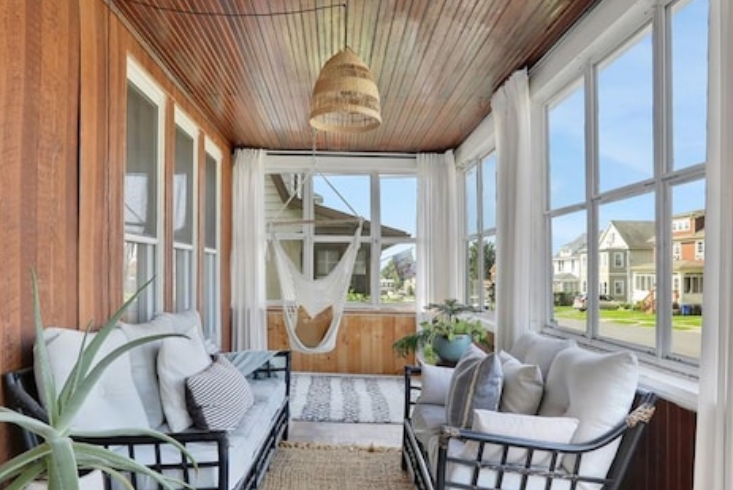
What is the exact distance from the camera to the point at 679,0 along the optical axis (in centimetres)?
213

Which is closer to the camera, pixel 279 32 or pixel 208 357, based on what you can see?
pixel 208 357

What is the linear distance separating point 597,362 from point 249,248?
398 cm

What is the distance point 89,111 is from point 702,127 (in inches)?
102

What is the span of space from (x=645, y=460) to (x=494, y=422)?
28.2 inches

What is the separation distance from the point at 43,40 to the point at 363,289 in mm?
4055

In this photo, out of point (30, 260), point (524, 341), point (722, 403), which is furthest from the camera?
point (524, 341)

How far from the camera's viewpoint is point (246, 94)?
3.81 meters

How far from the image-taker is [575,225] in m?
2.98

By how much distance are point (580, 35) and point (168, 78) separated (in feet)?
8.35

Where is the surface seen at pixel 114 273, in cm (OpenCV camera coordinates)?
(-129, 15, 247)

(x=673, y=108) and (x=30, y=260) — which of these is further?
(x=673, y=108)

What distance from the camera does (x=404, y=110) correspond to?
4.22m

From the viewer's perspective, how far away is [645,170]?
230 cm

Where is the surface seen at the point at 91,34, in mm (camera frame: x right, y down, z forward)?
(-1273, -965, 2304)

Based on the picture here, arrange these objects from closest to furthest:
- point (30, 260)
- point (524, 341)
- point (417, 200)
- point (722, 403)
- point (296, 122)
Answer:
point (722, 403)
point (30, 260)
point (524, 341)
point (296, 122)
point (417, 200)

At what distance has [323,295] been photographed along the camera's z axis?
15.7ft

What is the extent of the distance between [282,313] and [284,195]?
4.45 feet

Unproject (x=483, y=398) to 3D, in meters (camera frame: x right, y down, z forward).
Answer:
(0.49, 0.65, 2.02)

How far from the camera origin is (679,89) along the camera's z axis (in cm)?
211

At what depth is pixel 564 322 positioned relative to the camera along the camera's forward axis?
3080 millimetres

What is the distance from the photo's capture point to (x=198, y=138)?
409 centimetres

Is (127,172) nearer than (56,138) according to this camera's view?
No
